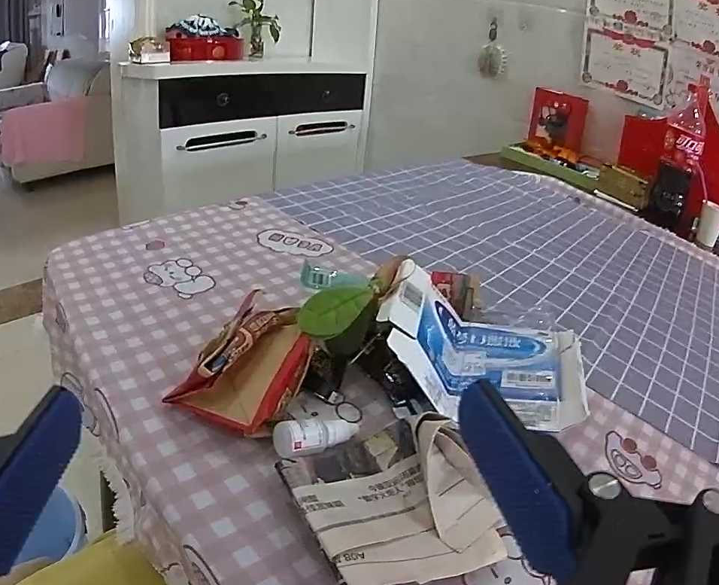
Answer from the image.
Where in the image can you see a folded newspaper?
(399, 500)

Tell me how far it is between the spot at (452, 32) and the spot at (311, 411). Answer in m. No need to be exact.
Around 1.52 metres

